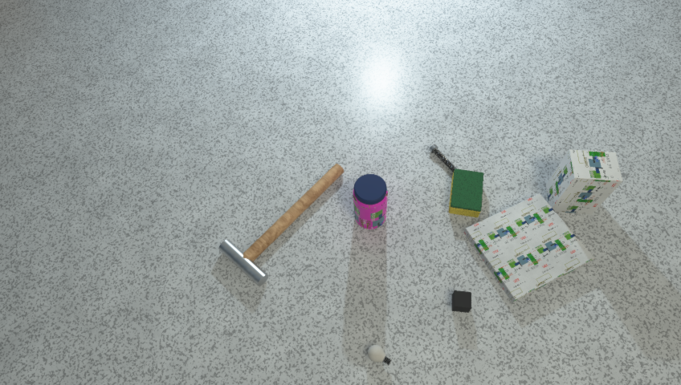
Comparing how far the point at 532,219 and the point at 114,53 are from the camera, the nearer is the point at 532,219.
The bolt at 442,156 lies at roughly 89.8cm from the camera.
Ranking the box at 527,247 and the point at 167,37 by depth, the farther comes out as the point at 167,37.
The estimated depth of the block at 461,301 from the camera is 72.7cm.
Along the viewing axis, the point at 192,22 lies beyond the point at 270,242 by 38.3cm.
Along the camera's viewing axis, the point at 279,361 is 72.2cm out.
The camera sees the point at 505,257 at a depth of 76.9cm.
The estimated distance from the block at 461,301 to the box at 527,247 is 16.6cm.
